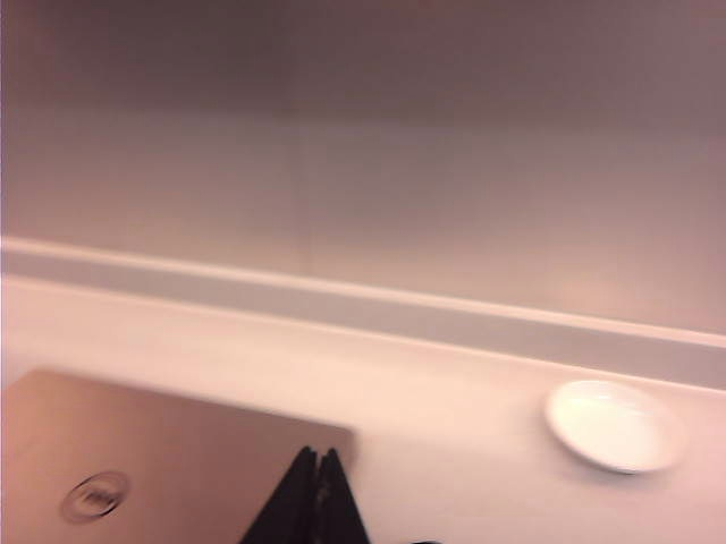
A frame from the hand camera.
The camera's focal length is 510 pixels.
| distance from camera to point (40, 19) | 20.1 inches. |
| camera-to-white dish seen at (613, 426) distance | 17.5 inches. |
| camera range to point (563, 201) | 18.4 inches. |
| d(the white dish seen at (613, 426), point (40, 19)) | 26.1 inches. |
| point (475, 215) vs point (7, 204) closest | Point (475, 215). |
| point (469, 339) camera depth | 21.5 inches. |
